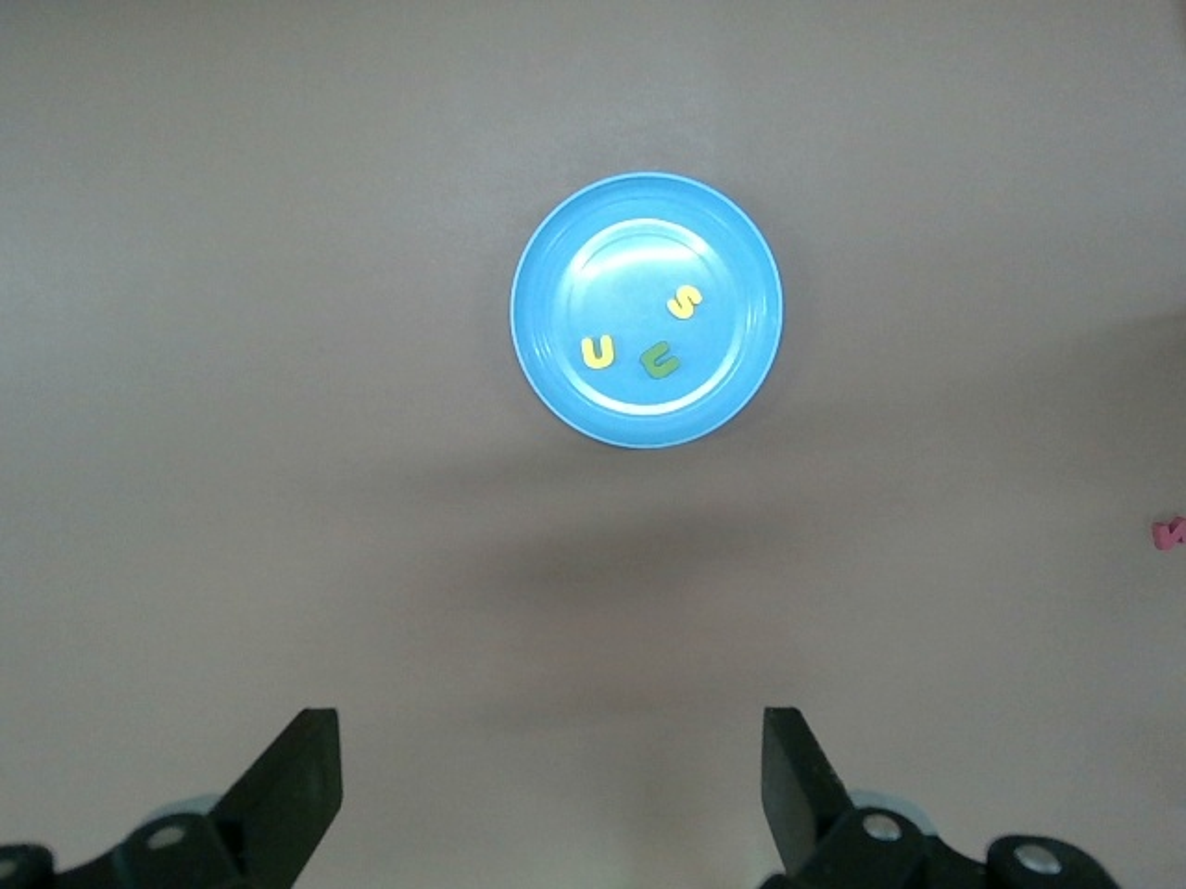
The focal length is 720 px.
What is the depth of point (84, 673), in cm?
61.3
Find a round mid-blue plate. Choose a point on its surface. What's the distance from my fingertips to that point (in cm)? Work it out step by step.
Where the fingertips would meet: pixel (553, 723), depth ~ 16.4 cm
Round mid-blue plate: pixel (649, 291), depth ~ 53.5 cm
Ahead = object depth - fingertip depth = 53.5 - 16.4 = 37.1 cm
Right of the fingertips ~ 4.8 cm
Down from the fingertips ~ -18.2 cm
Total distance = sqrt(ahead**2 + right**2 + down**2) = sqrt(37.1**2 + 4.8**2 + (-18.2)**2) = 41.6 cm
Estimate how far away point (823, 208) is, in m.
0.527
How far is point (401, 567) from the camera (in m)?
0.589
